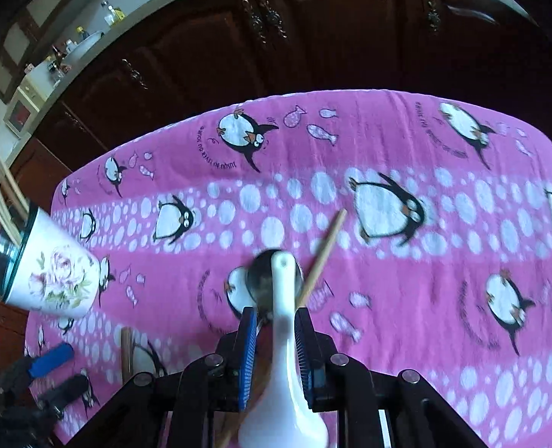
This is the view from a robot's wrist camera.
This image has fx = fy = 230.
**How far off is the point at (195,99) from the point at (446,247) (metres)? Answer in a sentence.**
The actual distance between the point at (446,247) and the point at (195,99) is close to 0.759 m.

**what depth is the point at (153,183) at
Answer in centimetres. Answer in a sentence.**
The point at (153,183) has a depth from the camera of 23.7 cm.

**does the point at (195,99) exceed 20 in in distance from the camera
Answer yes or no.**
yes

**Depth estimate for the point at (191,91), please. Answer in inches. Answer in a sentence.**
The camera sees the point at (191,91) at a depth of 24.4 in.

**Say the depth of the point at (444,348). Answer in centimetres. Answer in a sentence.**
The camera sees the point at (444,348) at a depth of 10.2 cm.

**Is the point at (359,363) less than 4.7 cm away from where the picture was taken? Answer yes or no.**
no

